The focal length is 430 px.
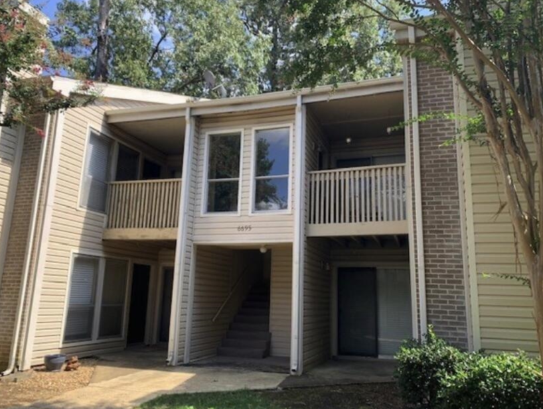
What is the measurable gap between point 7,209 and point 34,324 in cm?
230

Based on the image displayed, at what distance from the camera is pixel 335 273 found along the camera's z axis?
424 inches

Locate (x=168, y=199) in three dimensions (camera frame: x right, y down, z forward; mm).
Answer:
(-2357, -114, 9938)

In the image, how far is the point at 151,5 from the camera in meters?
19.2

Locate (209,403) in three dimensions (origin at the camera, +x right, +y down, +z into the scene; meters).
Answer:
(-0.84, 2.70, 5.87)

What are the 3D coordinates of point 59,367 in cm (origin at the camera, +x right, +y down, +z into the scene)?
(-390, 299, 802)

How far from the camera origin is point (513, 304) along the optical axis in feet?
20.0

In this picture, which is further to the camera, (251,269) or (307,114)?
(251,269)

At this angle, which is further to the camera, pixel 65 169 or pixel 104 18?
pixel 104 18

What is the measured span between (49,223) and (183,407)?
4910mm

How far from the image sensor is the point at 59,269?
347 inches

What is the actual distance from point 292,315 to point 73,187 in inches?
211

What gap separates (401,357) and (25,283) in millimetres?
6849

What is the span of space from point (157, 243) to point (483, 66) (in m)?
8.94

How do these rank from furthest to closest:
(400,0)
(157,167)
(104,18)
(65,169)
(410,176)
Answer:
(104,18) → (157,167) → (65,169) → (410,176) → (400,0)

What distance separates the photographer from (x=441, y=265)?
22.0 ft

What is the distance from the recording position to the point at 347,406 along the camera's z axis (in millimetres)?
5939

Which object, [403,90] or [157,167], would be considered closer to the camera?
[403,90]

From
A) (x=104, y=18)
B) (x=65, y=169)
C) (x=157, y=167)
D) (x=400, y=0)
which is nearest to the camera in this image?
(x=400, y=0)

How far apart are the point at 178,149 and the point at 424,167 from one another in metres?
7.27

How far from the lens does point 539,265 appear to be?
4.09 m

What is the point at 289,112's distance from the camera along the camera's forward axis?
30.1 ft

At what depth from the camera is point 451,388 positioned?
4527mm
